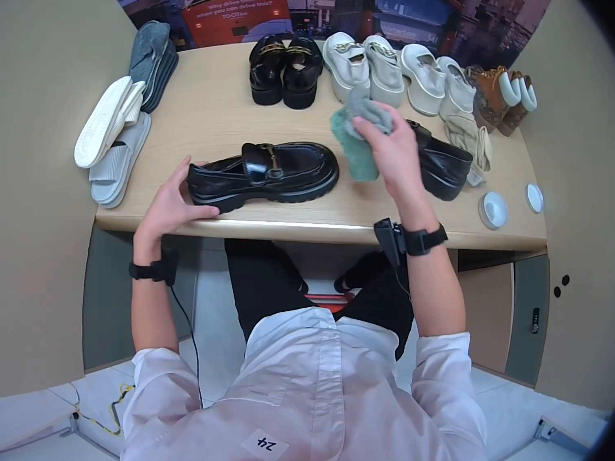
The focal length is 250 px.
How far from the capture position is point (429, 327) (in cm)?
32.0

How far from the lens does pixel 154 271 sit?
14.01 inches

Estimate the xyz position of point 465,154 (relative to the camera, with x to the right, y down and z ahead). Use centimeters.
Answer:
(29.6, -13.7, 38.0)

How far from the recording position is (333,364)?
35.3 centimetres

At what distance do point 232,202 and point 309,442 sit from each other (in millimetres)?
385

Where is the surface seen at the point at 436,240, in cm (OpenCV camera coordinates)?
(17.8, 1.3, 31.1)

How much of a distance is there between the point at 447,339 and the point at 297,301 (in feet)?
1.723

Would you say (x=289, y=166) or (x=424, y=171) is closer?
(x=289, y=166)

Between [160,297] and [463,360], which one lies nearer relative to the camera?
[463,360]

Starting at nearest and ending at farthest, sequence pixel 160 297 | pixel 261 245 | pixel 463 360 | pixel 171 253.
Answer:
pixel 463 360 < pixel 160 297 < pixel 171 253 < pixel 261 245

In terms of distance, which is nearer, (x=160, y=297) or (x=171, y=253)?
(x=160, y=297)

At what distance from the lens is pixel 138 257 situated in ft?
1.091

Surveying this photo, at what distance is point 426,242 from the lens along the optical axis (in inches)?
12.31

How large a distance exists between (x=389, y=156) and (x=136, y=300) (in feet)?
1.451

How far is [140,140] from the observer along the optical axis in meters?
0.465

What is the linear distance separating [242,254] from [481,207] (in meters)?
0.640

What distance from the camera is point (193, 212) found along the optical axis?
1.259ft

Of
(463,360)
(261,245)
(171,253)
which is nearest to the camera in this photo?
(463,360)

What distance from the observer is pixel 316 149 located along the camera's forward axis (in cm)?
41.4

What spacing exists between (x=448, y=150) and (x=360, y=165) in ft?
0.597

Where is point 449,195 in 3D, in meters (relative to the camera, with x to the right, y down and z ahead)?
(0.295, -0.071, 0.454)

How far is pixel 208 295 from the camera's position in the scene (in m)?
1.101

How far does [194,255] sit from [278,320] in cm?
74.1
